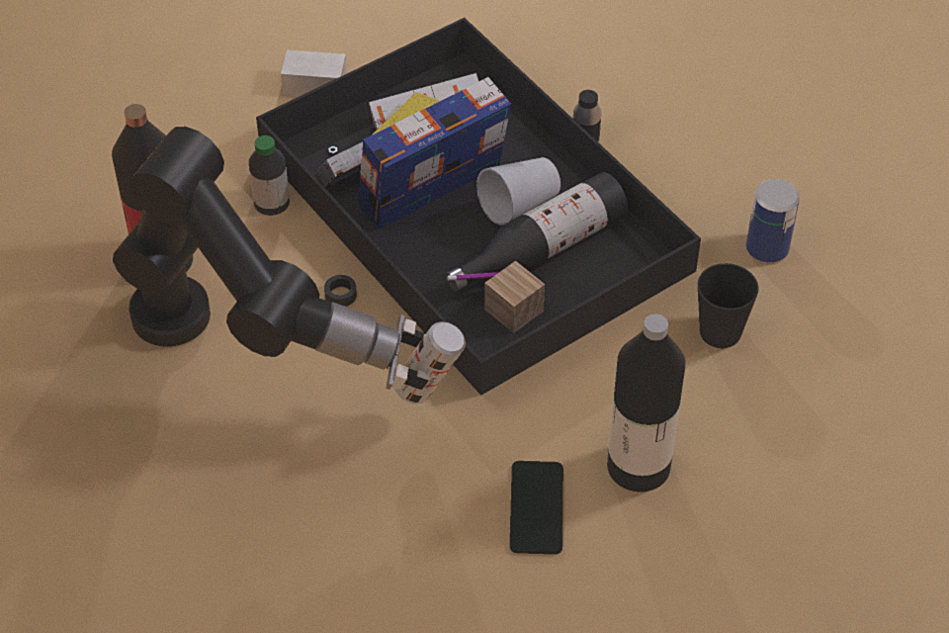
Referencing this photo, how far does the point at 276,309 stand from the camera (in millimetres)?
2393

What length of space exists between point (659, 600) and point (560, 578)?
0.440 ft

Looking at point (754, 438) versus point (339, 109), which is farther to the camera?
point (339, 109)

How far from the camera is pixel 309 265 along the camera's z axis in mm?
2778

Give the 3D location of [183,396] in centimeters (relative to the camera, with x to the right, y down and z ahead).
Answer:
(-41.4, 11.3, 262.1)

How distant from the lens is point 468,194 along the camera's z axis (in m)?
2.867

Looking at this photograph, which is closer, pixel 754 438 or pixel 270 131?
pixel 754 438

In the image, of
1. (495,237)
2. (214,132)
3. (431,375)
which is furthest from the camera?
(214,132)

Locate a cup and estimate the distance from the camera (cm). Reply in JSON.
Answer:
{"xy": [725, 303], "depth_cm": 269.2}

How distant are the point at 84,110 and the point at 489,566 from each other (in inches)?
42.59

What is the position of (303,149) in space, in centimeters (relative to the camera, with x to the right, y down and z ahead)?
(-27.1, -26.5, 292.9)

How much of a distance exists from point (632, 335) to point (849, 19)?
803mm

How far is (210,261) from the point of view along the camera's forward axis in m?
2.428

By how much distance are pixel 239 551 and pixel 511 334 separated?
52.1 cm

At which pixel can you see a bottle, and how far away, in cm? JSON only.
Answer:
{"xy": [646, 407], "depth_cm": 237.0}

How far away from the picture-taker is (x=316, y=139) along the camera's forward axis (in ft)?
9.654

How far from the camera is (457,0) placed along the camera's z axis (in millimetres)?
3161

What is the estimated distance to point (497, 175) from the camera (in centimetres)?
279.6

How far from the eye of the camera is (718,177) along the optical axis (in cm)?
289.5
